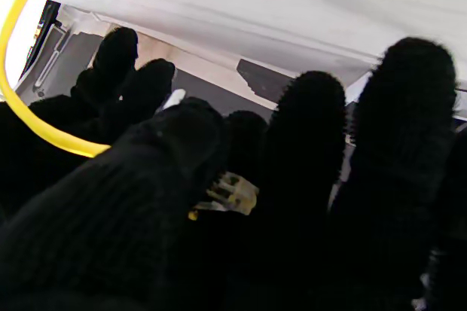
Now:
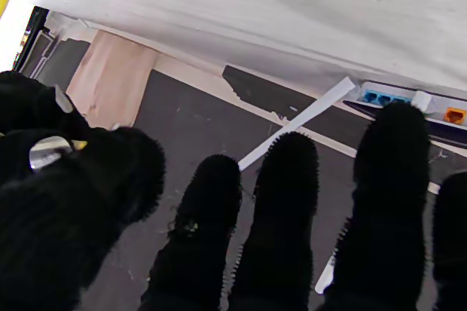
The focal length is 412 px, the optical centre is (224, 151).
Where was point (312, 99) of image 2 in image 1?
hidden
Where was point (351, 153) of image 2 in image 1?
hidden
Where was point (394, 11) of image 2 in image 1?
[427, 3]
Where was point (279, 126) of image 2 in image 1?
hidden
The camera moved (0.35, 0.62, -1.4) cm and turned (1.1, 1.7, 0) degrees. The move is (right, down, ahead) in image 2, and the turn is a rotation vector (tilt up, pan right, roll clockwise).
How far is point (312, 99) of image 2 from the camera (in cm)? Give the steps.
Same point in image 1: hidden, so can't triangulate
Estimated depth ≈ 65.8 cm
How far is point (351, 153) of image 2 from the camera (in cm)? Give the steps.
Same point in image 1: hidden, so can't triangulate
Estimated depth ≈ 62.1 cm
